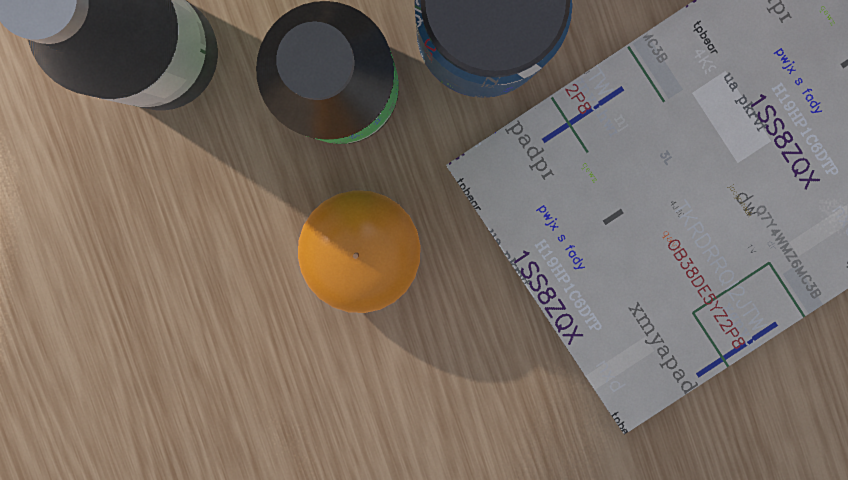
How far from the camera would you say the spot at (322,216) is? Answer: Looks like 67.8 centimeters.
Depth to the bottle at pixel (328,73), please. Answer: Approximately 54.4 centimeters.
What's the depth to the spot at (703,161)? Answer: Maybe 71.2 centimeters.
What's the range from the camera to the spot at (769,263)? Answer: I'd say 71.5 centimeters.
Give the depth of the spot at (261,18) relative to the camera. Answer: It's roughly 71.9 centimeters from the lens.
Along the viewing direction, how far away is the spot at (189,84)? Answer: The depth is 67.4 centimeters.
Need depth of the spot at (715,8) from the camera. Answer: It's 70.8 centimeters away.
